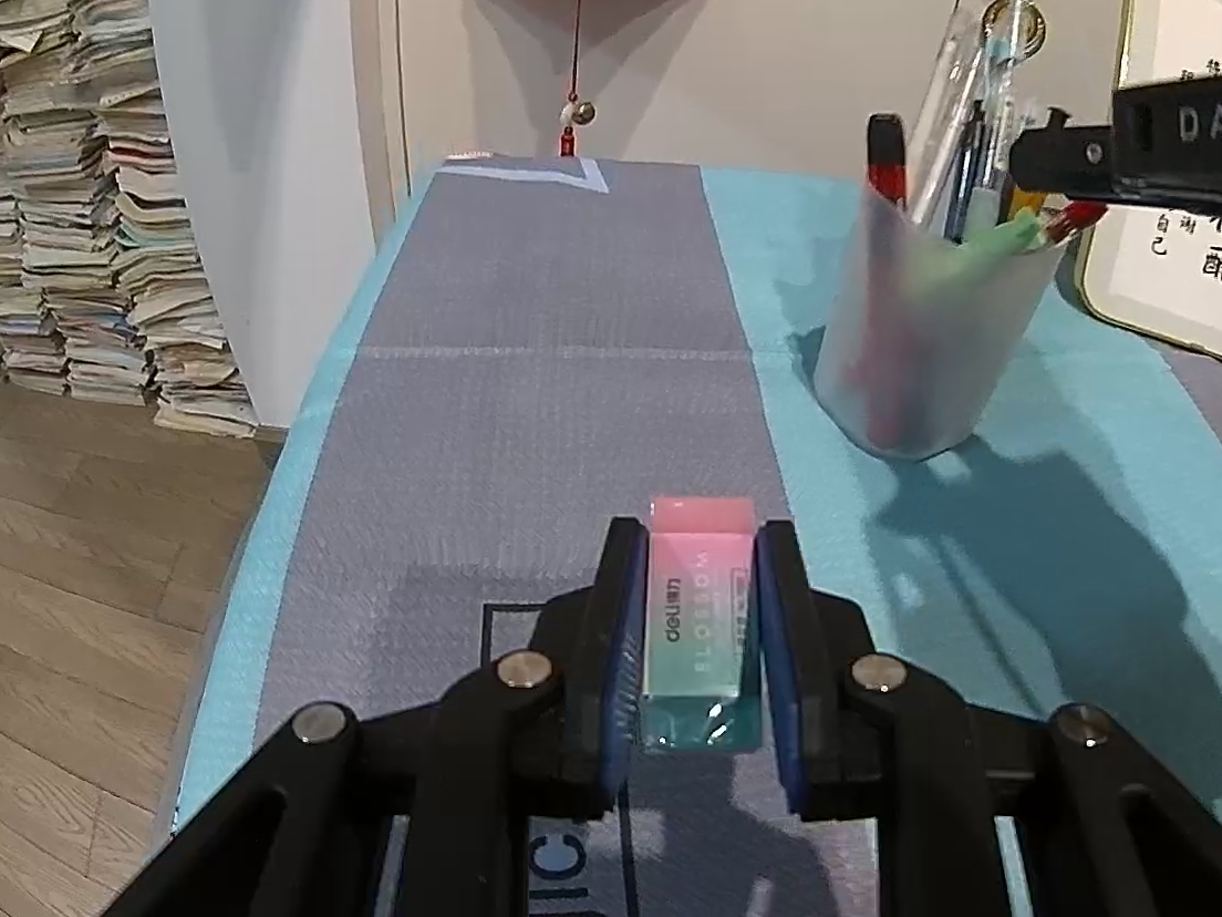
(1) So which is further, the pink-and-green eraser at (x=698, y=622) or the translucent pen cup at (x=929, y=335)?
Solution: The translucent pen cup is the more distant one.
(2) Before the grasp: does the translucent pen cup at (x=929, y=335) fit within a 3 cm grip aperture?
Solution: No
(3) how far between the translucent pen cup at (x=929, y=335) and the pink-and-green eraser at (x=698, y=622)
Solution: Around 5.6 in.
